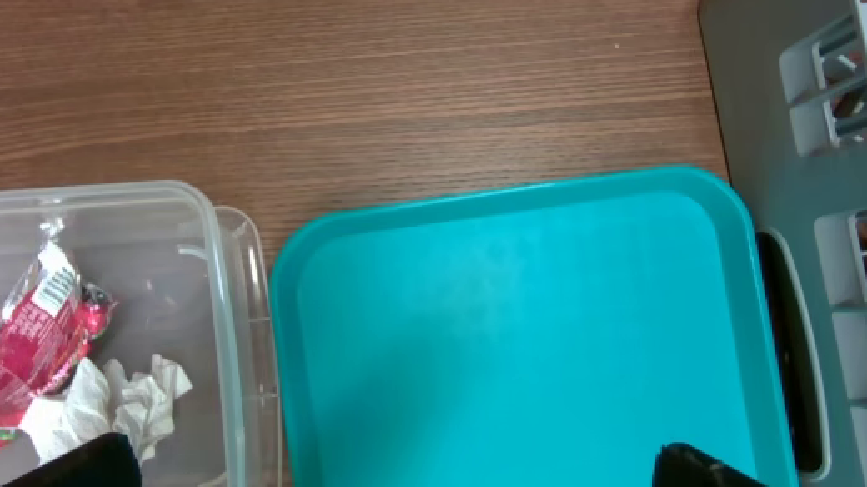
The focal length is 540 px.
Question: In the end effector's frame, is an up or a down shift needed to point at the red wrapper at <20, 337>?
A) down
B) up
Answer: A

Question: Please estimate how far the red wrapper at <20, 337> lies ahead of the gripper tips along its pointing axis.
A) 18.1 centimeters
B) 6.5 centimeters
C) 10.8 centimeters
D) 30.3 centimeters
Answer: A

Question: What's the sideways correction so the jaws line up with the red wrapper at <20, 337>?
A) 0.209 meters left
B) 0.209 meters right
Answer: A

